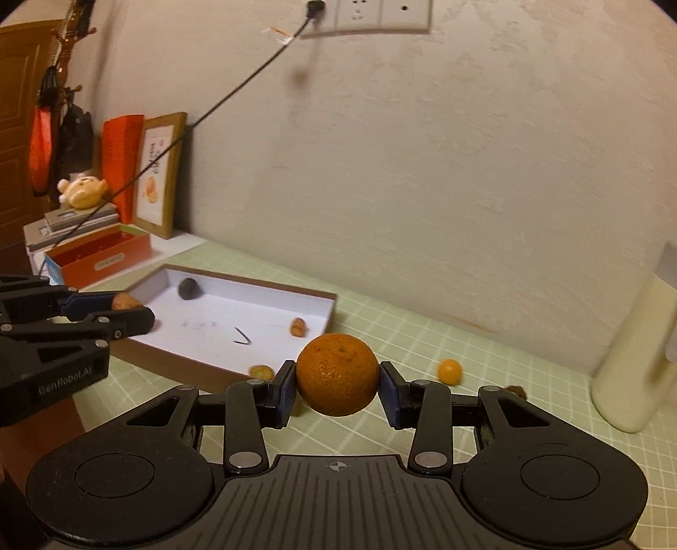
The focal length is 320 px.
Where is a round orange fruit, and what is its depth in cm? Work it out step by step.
Position in the image: (337, 367)
Endpoints: (296, 374), (379, 374)
Apparent size = 379 - 296 = 83 px
Real size ≈ 3.4 cm
Distance from the camera = focal length · real size / apparent size = 320 · 3.4 / 83 = 13.1 cm
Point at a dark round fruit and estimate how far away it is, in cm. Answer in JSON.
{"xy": [189, 289], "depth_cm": 49.8}
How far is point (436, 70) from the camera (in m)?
0.40
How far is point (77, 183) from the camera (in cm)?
75.6
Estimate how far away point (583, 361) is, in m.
0.42
